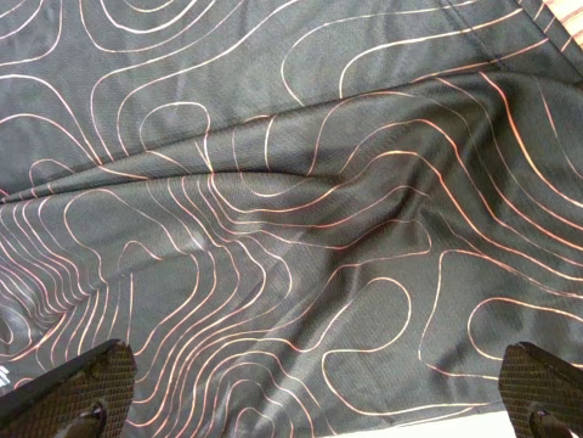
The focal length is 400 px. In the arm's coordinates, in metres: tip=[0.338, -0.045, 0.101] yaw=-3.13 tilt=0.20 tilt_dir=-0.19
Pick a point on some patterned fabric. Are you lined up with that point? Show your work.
Patterned fabric: pixel (324, 194)
Spot straight below the gripper: (362, 206)
Gap right in the image ≈ -0.019 m
Gap up in the image ≈ 0.005 m
Image right, in the arm's axes = (cos(yaw), sin(yaw)) = (cos(-3.13), sin(-3.13)) = (-1.000, -0.012)
Image up, in the arm's axes = (-sin(yaw), cos(yaw)) = (0.012, -1.000)
Move = gap right × image right + gap up × image up = -0.019 × (-1.000, -0.012) + 0.005 × (0.012, -1.000) = (0.019, -0.005) m
Goal = tip + move = (0.338, -0.045) + (0.019, -0.005) = (0.357, -0.050) m
Length of the move = √(0.019² + (-0.005)²) = 0.01965 m
Lined up (within 0.02 m)? 0.01965 < 0.02, so yes
